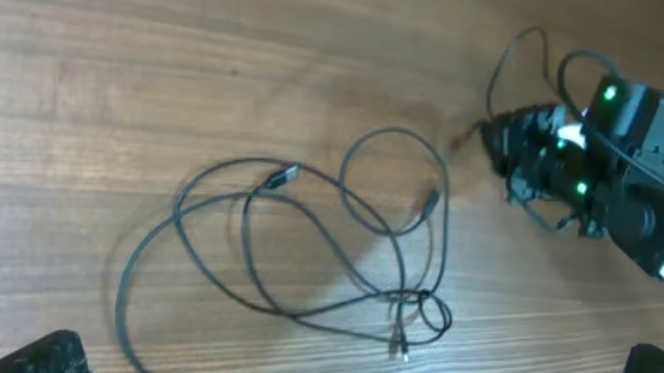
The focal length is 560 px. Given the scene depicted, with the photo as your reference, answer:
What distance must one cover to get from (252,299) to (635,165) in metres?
0.34

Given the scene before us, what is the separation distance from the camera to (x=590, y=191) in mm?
470

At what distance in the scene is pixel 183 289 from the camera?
1.569ft

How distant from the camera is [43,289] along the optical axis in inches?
16.99

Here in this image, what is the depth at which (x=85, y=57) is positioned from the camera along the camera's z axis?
0.46 meters

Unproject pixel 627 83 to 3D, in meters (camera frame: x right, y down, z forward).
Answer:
(0.249, -0.087, 0.452)

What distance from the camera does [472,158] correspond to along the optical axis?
2.117 ft

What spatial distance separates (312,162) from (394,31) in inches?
7.34

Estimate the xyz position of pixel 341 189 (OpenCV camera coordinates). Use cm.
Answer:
(1.0, 0.3, 55.9)

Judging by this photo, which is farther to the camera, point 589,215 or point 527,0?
point 527,0

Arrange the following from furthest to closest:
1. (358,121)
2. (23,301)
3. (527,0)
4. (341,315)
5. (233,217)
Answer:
(527,0) → (358,121) → (341,315) → (233,217) → (23,301)

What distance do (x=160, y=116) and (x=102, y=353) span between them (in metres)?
0.20

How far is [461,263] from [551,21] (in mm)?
371

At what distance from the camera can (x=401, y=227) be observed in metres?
0.59

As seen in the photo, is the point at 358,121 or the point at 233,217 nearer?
the point at 233,217

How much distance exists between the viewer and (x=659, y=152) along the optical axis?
1.475 ft

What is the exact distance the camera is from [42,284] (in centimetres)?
43.1

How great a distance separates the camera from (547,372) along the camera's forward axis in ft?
2.16

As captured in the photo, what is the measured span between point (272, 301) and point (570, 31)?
1.835ft

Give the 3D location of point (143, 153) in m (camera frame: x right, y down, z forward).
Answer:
(-0.157, -0.028, 0.476)

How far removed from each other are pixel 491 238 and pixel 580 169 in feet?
0.58

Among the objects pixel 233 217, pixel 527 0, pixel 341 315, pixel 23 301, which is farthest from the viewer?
pixel 527 0
